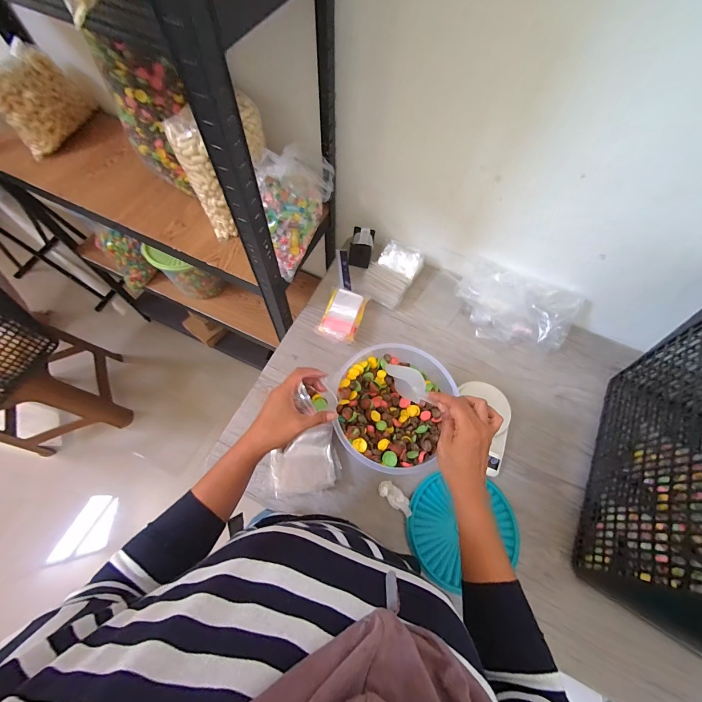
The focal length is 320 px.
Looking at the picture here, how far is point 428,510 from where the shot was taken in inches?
24.15

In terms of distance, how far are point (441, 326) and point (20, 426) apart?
1671mm

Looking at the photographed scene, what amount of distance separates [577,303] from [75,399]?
1.551m

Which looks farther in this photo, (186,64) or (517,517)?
(517,517)

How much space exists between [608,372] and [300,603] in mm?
835

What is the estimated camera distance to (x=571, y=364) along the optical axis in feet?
2.486

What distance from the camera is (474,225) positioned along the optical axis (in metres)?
0.699

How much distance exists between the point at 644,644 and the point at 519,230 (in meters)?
0.769

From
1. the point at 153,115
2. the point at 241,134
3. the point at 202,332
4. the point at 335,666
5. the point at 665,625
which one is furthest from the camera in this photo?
the point at 202,332

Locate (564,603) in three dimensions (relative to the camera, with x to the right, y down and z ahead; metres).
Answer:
(0.372, 0.441, 0.557)

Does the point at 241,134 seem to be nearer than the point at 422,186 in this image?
Yes

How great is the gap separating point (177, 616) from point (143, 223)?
2.746 feet

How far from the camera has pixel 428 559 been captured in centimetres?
58.4

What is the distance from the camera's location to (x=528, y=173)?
1.887 ft

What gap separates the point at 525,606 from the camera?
380 mm

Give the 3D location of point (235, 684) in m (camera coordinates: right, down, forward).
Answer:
(-0.064, 0.186, 0.178)

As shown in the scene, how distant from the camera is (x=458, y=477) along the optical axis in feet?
1.362

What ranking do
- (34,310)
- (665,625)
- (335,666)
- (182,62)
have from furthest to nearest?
(34,310) → (665,625) → (182,62) → (335,666)

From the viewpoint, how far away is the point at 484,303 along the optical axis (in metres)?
0.750

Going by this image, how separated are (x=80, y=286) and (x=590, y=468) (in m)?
2.123

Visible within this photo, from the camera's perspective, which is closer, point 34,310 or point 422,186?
point 422,186

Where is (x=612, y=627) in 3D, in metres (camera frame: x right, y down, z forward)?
(0.439, 0.464, 0.535)

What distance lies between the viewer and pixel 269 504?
0.614 metres
